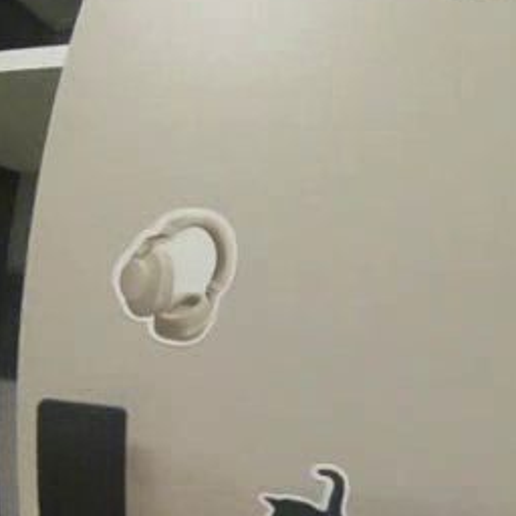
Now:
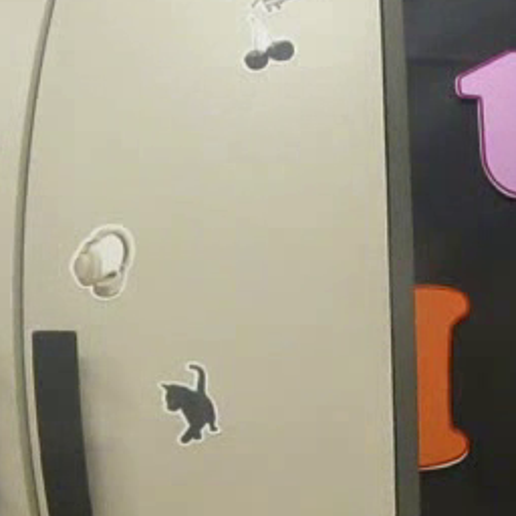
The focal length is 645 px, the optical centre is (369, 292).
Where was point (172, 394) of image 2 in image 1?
[289, 487]
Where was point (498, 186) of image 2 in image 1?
out of view
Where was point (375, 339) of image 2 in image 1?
out of view
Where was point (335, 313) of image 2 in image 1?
out of view
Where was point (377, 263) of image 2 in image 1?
out of view
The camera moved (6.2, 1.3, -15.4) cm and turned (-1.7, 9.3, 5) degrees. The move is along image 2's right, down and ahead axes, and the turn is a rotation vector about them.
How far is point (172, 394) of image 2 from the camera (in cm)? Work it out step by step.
Same point in image 1: (289, 487)
Lens distortion: too large to triangulate
Depth ≈ 40.0 cm
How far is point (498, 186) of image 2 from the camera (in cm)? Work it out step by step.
Same point in image 1: out of view, so can't triangulate
Depth ≈ 96.9 cm
